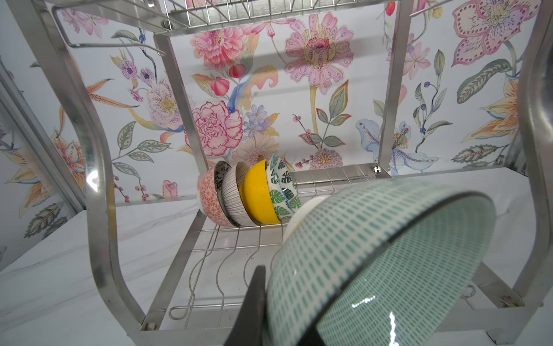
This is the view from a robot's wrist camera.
- distance the black-and-white bowl @ (235, 195) and the pink bowl @ (209, 201)
Answer in centimeters. Answer in JSON.
- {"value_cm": 4.3}
- depth from camera for the point at (439, 293)
Answer in centimeters. Answer in JSON.
- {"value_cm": 10.1}
- How much distance separates the camera from the yellow bowl @ (257, 195)? Answer in centimeters. Answer in JSON.
- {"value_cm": 30.2}
